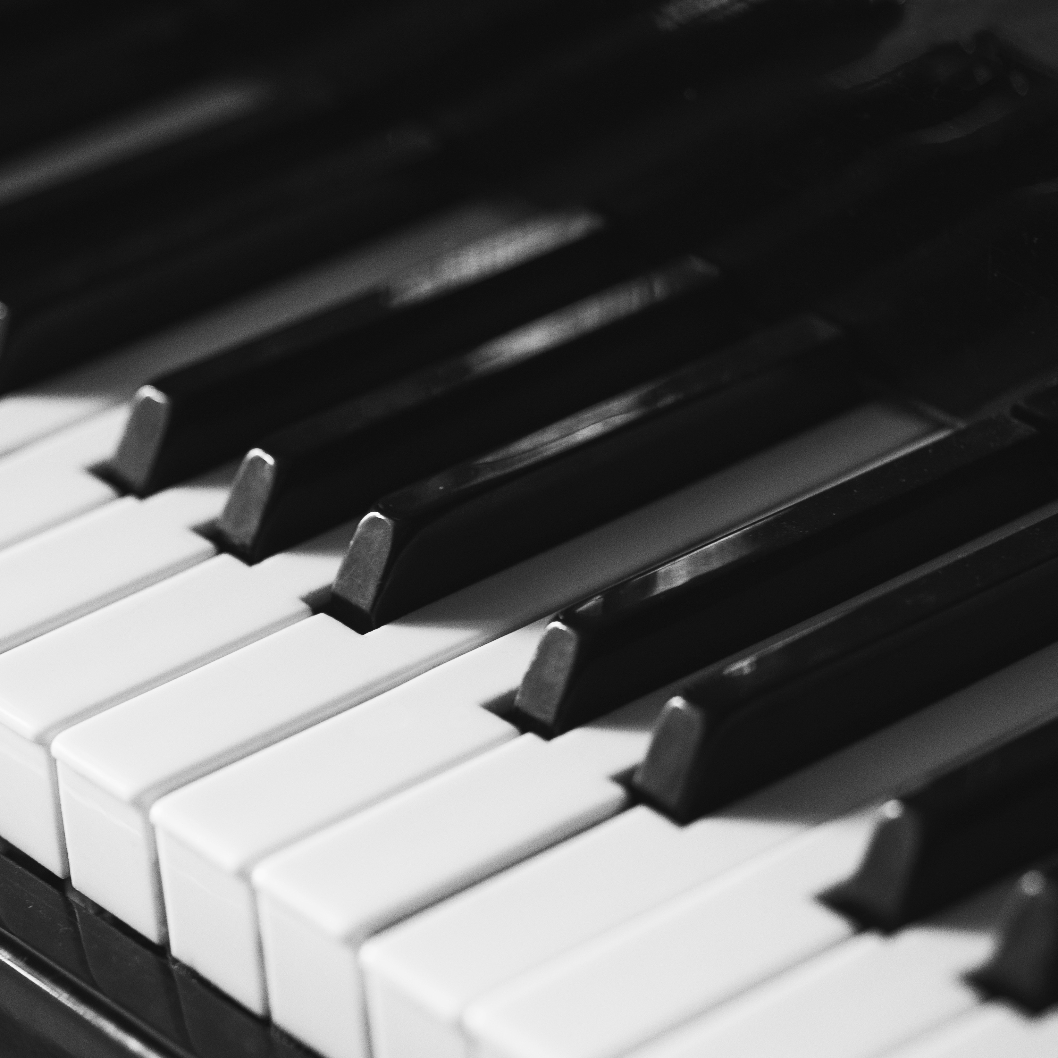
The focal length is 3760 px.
**Question:** Depth reading at the white key at (391,654) in cm? Tell me briefly.
**Answer:** Approximately 46.7 centimetres.

**Question:** What depth would a depth sensor at the camera report for point (863,245) in cm? Tell me briefly.
**Answer:** Its depth is about 50.3 centimetres.

**Question:** Depth to point (193,891), please. In cm, please. Tell me briefly.
**Answer:** That's 44.3 centimetres.

**Question:** What depth would a depth sensor at the camera report for point (712,80) in cm? Tell me briefly.
**Answer:** Its depth is about 51.7 centimetres.

**Question:** the depth at point (920,78) in cm? Tell me briefly.
**Answer:** Roughly 48.5 centimetres.

**Question:** Distance between point (863,245) and the white key at (391,654) please
In cm, please. Tell me briefly.
**Answer:** Approximately 9.1 centimetres.

